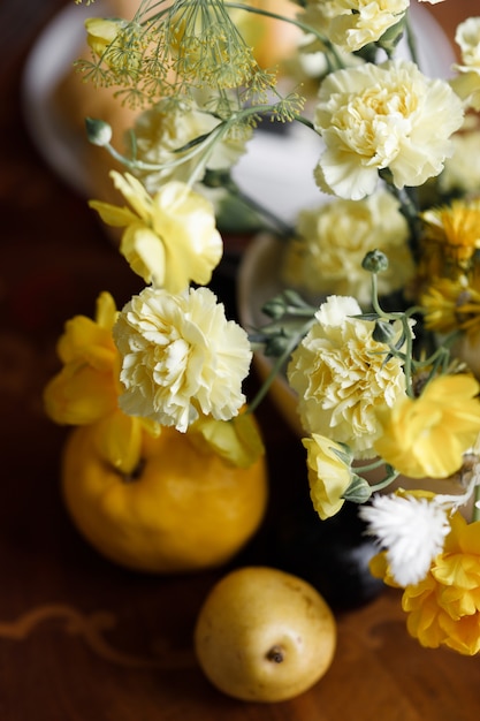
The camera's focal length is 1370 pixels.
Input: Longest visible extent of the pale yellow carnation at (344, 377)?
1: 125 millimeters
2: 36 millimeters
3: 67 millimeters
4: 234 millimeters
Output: 3
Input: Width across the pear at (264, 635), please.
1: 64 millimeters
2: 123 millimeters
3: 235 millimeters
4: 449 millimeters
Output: 1
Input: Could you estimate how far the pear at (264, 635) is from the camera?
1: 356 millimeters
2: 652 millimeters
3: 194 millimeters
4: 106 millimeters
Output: 2
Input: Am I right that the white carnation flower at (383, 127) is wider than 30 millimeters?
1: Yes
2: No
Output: 1
